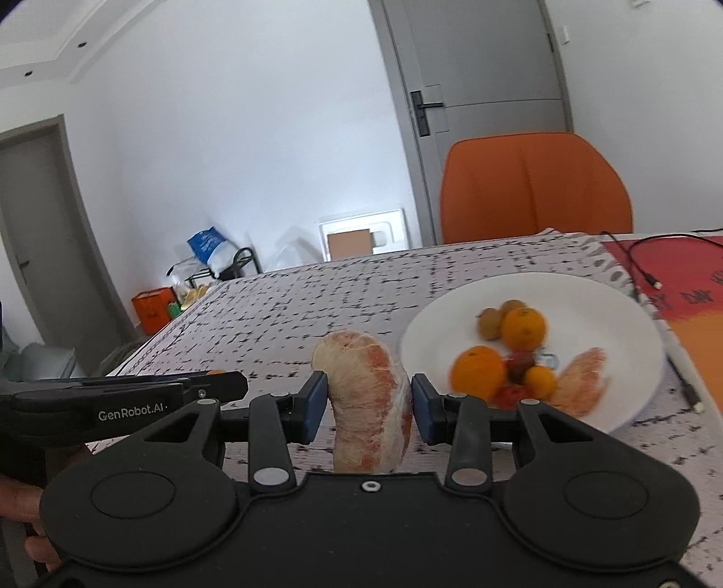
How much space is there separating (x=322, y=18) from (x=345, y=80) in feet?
1.309

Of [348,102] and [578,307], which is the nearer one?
[578,307]

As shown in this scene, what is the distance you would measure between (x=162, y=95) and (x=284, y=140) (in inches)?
38.84

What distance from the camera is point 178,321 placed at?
1.635 feet

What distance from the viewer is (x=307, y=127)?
61.99 inches

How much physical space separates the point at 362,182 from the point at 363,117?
342 mm

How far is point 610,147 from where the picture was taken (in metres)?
0.997

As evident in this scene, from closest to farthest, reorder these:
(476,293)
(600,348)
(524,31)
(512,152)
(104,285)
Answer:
(600,348) → (476,293) → (512,152) → (524,31) → (104,285)

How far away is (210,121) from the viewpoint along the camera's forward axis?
1.623 m

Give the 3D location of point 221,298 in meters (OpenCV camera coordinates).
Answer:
(-0.258, -0.001, 0.543)

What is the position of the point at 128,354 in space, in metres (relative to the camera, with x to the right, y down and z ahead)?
(-1.851, 0.425, 2.062)

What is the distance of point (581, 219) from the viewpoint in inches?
25.70

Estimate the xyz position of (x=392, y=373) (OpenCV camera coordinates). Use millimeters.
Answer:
(9, 31, 138)

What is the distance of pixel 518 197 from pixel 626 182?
708 millimetres

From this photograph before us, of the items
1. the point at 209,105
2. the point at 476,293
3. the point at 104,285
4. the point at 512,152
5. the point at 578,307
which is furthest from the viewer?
the point at 104,285

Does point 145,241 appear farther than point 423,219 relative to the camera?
Yes

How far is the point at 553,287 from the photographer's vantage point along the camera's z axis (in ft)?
0.927

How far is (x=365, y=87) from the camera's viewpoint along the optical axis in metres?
1.428

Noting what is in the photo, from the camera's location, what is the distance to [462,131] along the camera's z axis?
4.732 feet

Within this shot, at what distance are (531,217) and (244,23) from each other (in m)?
1.831

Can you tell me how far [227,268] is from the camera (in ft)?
6.059

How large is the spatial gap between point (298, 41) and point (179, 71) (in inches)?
32.37

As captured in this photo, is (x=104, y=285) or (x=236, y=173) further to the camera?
(x=104, y=285)
